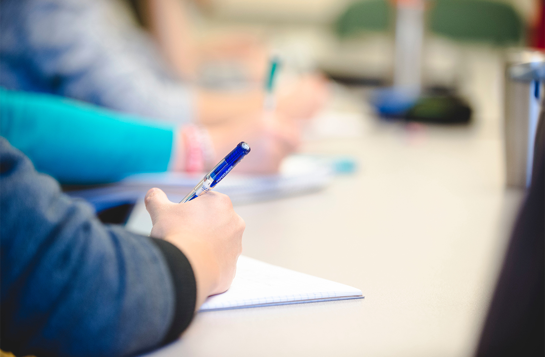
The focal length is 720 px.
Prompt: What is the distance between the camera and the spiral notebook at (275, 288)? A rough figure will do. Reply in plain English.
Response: The spiral notebook at (275, 288) is at a depth of 57cm.

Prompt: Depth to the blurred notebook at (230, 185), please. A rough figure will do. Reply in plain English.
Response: The blurred notebook at (230, 185) lies at roughly 82cm from the camera.

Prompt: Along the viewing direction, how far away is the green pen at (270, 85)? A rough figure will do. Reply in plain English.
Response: The green pen at (270, 85) has a depth from the camera of 100cm.

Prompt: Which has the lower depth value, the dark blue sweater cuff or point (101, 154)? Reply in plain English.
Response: For the dark blue sweater cuff versus point (101, 154), closer to the camera is the dark blue sweater cuff.

